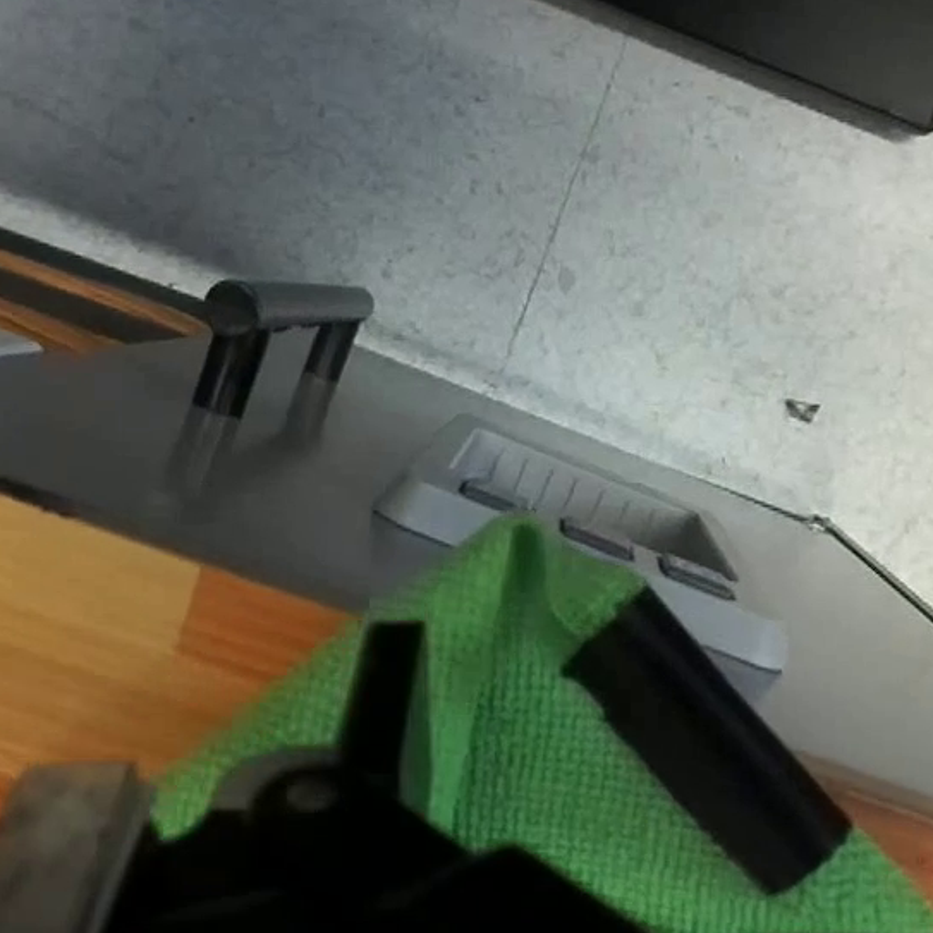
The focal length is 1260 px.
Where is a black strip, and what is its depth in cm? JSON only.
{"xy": [710, 746], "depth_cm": 19.2}
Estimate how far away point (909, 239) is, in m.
0.759
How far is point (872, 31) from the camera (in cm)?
71.5
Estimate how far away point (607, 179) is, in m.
0.756
